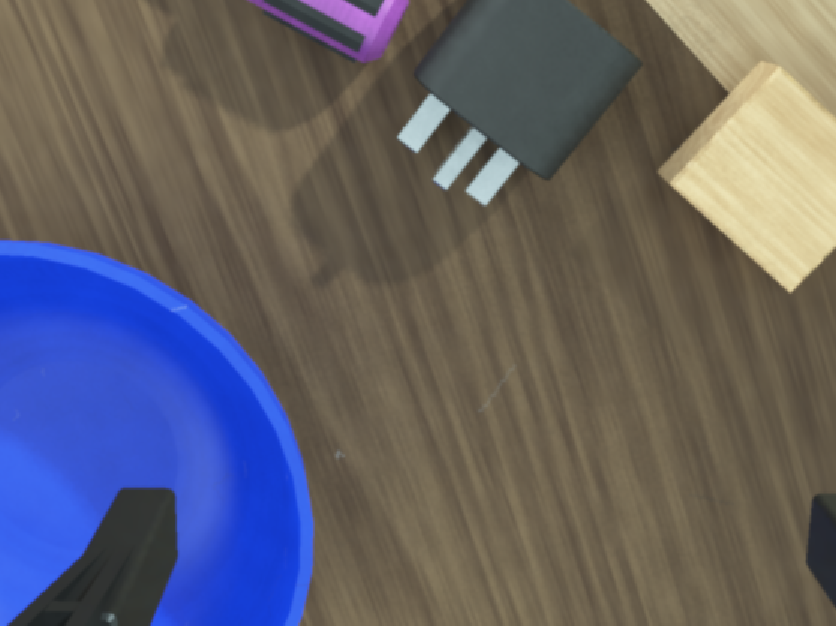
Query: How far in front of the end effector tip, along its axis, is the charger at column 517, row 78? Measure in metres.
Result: Estimated 0.142 m.
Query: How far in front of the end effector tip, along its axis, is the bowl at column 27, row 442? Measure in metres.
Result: Estimated 0.177 m.
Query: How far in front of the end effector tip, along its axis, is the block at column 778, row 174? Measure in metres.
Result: Estimated 0.152 m.
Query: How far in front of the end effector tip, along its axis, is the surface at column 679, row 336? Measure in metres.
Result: Estimated 0.173 m.
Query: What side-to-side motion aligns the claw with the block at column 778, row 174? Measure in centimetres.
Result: Just about 7.8 cm right.
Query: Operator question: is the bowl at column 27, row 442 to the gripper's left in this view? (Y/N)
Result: Y.
